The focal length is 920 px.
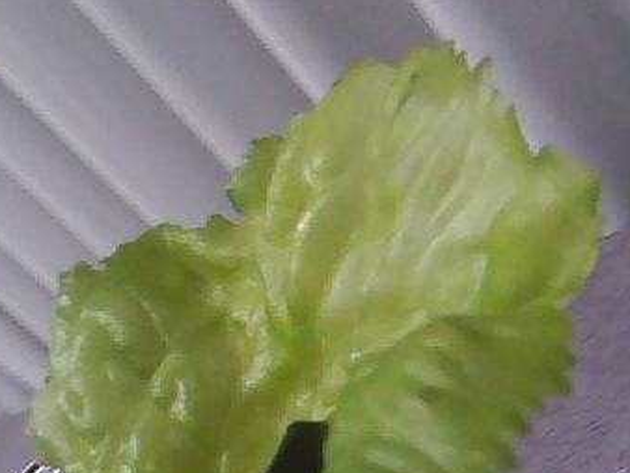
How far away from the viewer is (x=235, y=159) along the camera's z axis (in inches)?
30.29

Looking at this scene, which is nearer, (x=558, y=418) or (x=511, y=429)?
(x=511, y=429)

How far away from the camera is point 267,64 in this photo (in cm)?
71.8

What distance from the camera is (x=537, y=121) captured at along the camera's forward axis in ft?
2.044

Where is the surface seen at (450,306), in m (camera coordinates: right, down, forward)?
(0.014, 0.008, 0.098)

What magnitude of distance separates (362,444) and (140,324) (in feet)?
0.206

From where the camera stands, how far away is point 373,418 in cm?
8.7

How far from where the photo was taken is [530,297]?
9.1cm

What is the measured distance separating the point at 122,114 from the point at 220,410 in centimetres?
71.6

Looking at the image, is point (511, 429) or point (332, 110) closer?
point (511, 429)

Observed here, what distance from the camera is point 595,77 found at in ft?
1.964

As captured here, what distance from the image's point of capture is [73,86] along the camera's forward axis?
0.818 metres

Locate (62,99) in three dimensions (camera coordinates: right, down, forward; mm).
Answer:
(-224, -122, 836)

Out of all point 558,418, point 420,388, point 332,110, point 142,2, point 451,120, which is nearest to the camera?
point 420,388

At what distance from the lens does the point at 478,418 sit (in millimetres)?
80

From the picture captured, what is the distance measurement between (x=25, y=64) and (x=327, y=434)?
779 mm

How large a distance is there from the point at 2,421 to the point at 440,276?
1.186m

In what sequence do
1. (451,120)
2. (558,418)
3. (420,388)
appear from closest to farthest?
1. (420,388)
2. (451,120)
3. (558,418)

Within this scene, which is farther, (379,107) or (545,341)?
(379,107)

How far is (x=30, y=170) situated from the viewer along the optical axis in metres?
0.922

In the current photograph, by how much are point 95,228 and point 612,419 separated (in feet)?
1.954

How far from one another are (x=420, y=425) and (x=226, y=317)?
0.199 ft

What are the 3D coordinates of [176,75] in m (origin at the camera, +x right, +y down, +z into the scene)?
(-0.113, -0.132, 0.761)
